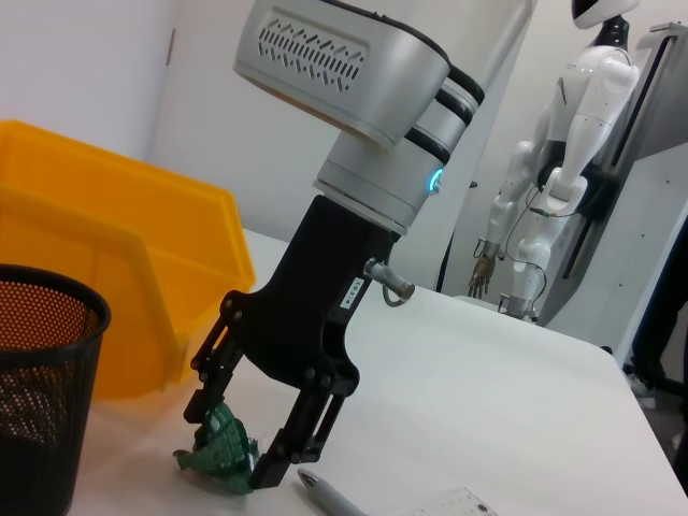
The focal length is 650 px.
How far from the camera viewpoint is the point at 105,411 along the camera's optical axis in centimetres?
40.3

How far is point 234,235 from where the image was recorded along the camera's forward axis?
0.495 meters

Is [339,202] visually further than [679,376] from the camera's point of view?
No

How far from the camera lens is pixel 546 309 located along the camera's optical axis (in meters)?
2.066

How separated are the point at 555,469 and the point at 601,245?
1.632 metres

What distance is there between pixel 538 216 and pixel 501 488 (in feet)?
4.941

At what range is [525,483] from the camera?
45.8 centimetres

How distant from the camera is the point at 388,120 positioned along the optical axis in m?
0.273

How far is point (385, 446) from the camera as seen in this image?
45.1cm

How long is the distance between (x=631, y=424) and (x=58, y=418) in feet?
1.663

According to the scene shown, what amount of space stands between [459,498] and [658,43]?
71.26 inches

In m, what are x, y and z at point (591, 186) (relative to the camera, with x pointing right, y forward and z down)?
(0.727, 1.883, -0.212)

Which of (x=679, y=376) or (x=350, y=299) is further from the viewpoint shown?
(x=679, y=376)

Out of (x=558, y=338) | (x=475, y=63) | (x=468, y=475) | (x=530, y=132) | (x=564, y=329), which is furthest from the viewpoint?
(x=530, y=132)

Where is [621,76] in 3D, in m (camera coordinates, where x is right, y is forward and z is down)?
(0.749, 1.740, -0.484)

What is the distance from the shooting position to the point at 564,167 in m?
1.807

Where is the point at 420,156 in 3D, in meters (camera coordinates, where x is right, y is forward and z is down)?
(0.039, 0.304, -0.048)

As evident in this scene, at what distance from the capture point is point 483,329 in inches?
28.29

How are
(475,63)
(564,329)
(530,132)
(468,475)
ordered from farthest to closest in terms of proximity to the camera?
(530,132) → (564,329) → (468,475) → (475,63)

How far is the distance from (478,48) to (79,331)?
0.760 ft

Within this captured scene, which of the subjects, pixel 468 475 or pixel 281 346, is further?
pixel 468 475

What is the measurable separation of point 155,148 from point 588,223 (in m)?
1.487

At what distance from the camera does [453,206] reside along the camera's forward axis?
821 millimetres
